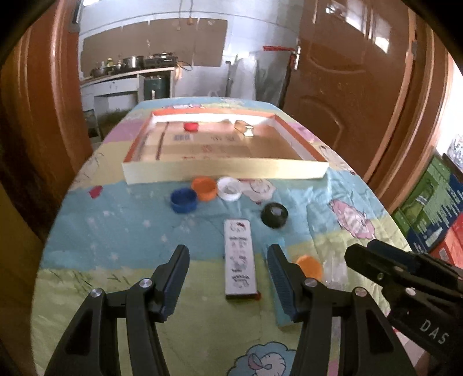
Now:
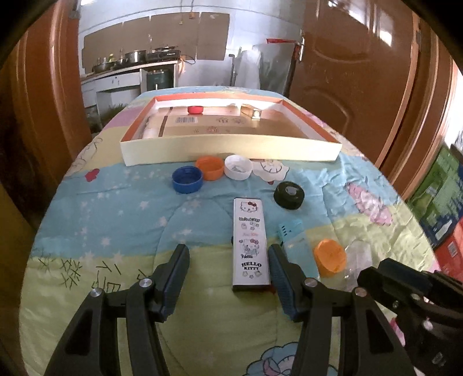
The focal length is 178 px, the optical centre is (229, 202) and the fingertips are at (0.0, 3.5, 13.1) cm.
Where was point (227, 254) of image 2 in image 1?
[220, 268]
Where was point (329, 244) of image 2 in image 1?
[307, 260]
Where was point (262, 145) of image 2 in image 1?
[252, 167]
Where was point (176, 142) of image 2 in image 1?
[173, 165]
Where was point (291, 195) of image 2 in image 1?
[276, 215]
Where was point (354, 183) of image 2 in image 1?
[339, 199]
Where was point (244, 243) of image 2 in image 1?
[234, 259]
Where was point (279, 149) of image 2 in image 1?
[268, 169]
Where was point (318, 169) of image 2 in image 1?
[304, 187]
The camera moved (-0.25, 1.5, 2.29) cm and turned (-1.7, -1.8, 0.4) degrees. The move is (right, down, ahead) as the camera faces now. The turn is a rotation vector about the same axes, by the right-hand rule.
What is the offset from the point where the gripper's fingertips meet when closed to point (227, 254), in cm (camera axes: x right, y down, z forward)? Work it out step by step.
Match in image 1: (220, 268)
Lens distortion: small
Corrected for the turn = (220, 268) rotated by (1.7, 1.8, -0.4) degrees = (226, 262)
Disparity in y = 262 - 254 = 8 px, too small to triangulate
Depth by eye ~ 12.6 cm
Right of the camera = (x - centre x) * depth / focal length = (227 - 229) * 12.6 / 178 = -0.1 cm
Down from the camera = (y - centre y) * depth / focal length = (254 - 202) * 12.6 / 178 = 3.7 cm
Offset = (right, down, depth) - fingertips = (-0.1, 3.7, 12.6) - (0.0, 3.5, 13.1) = (-0.1, 0.2, -0.5) cm
Is that point where the fingertips would close? yes
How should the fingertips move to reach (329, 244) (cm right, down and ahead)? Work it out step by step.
Match in image 1: (307, 260)
Lens distortion: too large to triangulate
Depth by eye ~ 12.3 cm
Right of the camera ~ 8.0 cm
Down from the camera ~ 3.4 cm
Offset = (right, down, depth) - fingertips = (8.0, 3.4, 12.3) - (0.0, 3.5, 13.1) = (8.0, -0.1, -0.8) cm
Is that point where the fingertips would close? no
